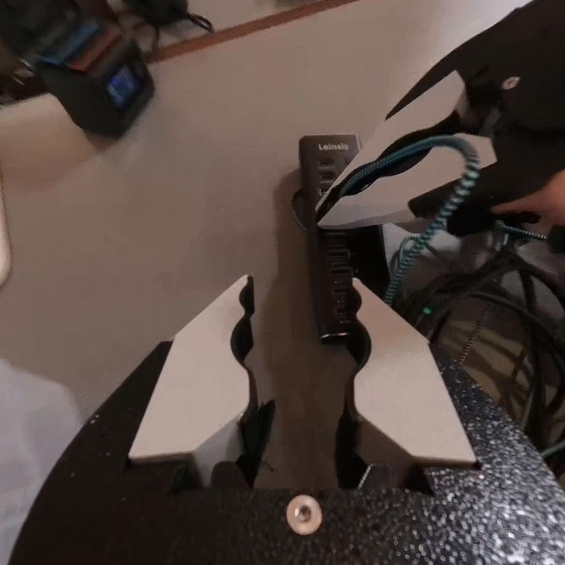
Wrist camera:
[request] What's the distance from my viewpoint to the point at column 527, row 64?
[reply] approx. 5.2 inches
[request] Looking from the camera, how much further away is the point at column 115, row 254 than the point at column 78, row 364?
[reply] approx. 1.5 inches
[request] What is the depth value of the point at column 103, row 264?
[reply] approx. 9.0 inches
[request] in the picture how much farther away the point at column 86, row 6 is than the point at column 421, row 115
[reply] approx. 7.6 inches
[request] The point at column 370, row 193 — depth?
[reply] approx. 6.7 inches
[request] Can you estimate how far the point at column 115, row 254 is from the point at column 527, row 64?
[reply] approx. 10.3 inches
